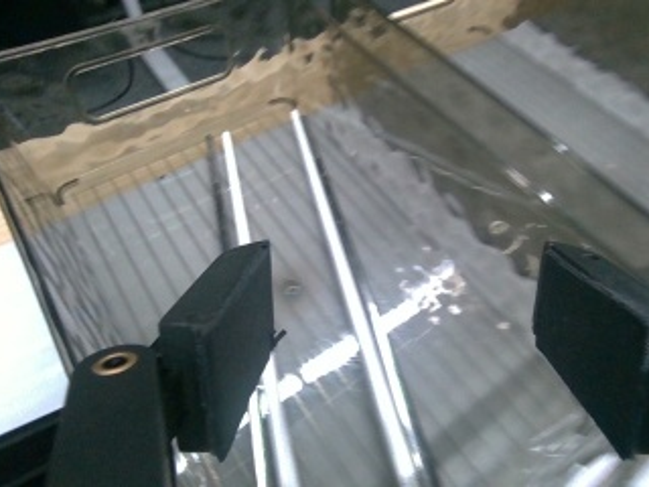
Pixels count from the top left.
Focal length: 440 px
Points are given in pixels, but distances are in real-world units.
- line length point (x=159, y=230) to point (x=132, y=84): 3.0 inches
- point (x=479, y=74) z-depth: 12.3 inches
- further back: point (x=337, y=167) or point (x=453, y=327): point (x=337, y=167)
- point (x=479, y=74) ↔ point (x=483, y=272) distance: 6.8 inches
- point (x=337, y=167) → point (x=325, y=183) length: 0.6 inches
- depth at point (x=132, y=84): 9.3 inches
